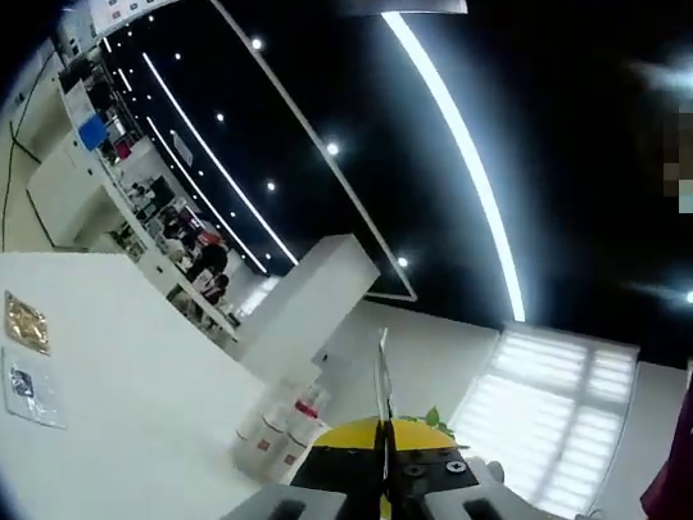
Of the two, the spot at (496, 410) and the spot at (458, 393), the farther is the spot at (458, 393).
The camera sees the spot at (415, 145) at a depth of 213 cm.
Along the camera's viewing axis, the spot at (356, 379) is 304 cm out.
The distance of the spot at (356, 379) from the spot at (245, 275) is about 323 cm.
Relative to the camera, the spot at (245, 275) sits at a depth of 518 cm.
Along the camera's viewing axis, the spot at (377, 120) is 218 cm out.
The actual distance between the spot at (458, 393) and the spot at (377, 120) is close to 270 cm.
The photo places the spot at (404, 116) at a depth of 200 cm.
